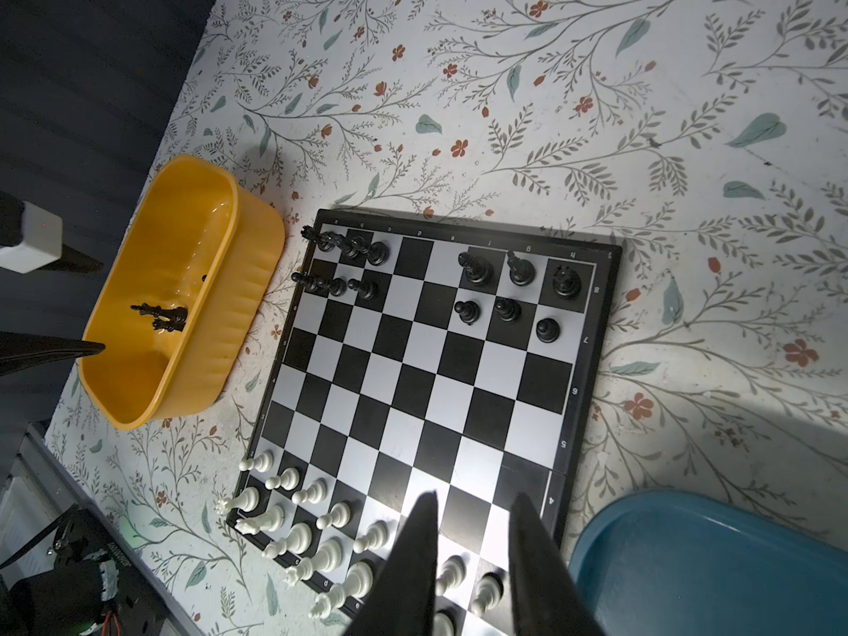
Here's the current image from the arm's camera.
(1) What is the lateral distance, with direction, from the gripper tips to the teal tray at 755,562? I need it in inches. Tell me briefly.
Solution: 5.9 inches to the right, approximately.
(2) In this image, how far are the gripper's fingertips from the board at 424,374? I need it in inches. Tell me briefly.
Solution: 7.1 inches.
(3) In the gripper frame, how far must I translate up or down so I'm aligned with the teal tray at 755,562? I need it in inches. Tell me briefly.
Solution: 4.3 inches down in the wrist view.
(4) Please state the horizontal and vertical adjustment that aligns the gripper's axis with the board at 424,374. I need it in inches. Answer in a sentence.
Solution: The gripper should go 1.4 inches to the left and 3.0 inches down.
